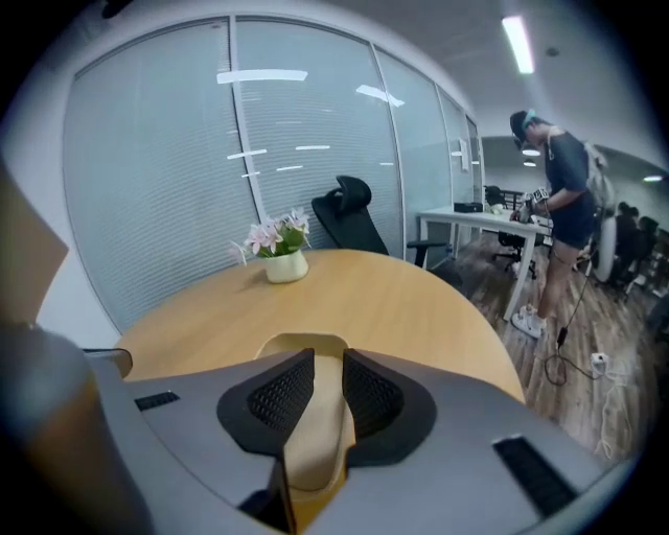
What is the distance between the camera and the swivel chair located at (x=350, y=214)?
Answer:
Approximately 78.8 centimeters.
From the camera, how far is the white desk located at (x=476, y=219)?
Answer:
Around 86.3 centimeters.
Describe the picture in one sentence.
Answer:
A gripper reaches over a beige tray on a round wooden table with a pot of flowers, in an office with glass partitions where a person stands by a white desk.
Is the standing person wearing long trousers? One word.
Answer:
No
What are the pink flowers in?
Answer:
The pink flowers are in a pale pot on the round wooden table.
